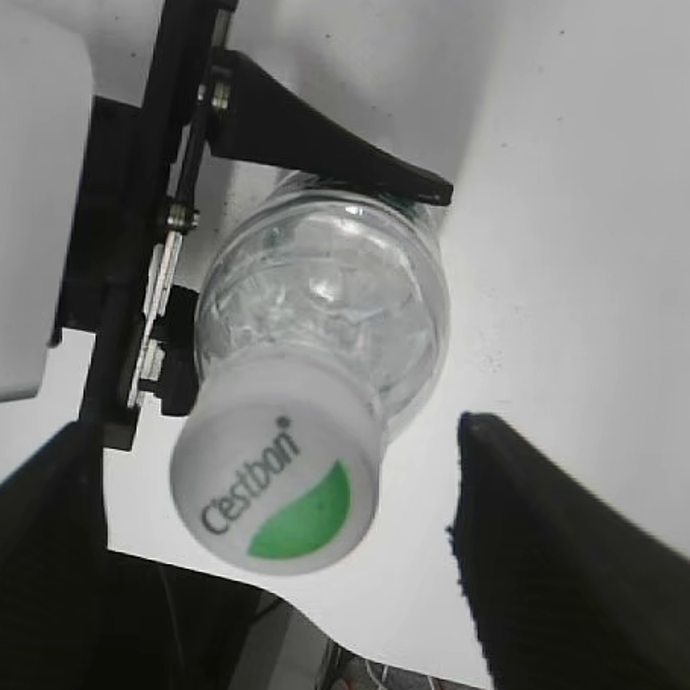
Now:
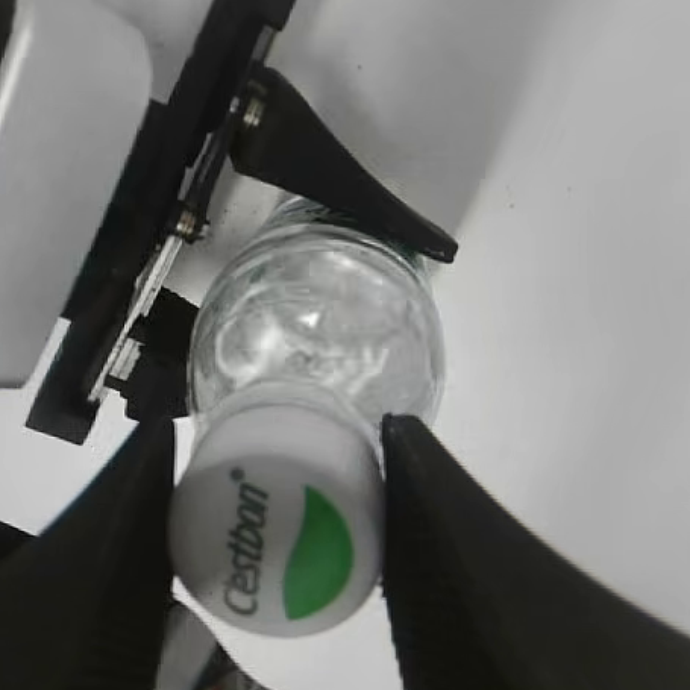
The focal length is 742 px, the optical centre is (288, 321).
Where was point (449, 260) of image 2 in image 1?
[446, 203]
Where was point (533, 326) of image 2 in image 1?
[552, 259]
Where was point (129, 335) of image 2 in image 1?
[151, 337]
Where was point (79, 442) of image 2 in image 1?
[128, 448]
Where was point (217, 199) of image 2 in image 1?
[212, 191]
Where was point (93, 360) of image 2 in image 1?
[123, 367]
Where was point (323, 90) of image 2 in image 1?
[298, 65]
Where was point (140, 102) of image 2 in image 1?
[85, 96]
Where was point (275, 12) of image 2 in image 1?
out of view
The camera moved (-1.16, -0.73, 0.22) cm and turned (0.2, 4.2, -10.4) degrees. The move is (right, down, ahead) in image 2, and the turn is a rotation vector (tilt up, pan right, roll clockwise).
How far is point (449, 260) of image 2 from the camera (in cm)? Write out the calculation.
Match in image 1: (446, 203)
Lens distortion: small
With the camera's turn undone = (446, 203) rotated by (-0.2, -4.2, 10.4) degrees = (408, 232)
Disparity in x = 408 - 449 = -41 px
Pixels from centre = 408 - 288 = 120 px
Depth = (focal length * move right - pixels from centre * move ahead) / disparity = (742 * (-1.16) - 120 * 0.22) / (-41) = (-860.72 - 26.4) / (-41) = -887.12 / (-41) = 21.6 cm
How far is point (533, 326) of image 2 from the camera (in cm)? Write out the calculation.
Match in image 1: (552, 259)
Lens distortion: small
With the camera's turn undone = (552, 259) rotated by (-0.2, -4.2, 10.4) degrees = (499, 306)
Disparity in x = 499 - 533 = -34 px
Pixels from centre = 499 - 288 = 211 px
Depth = (focal length * move right - pixels from centre * move ahead) / disparity = (742 * (-1.16) - 211 * 0.22) / (-34) = (-860.72 - 46.42) / (-34) = -907.14 / (-34) = 26.7 cm
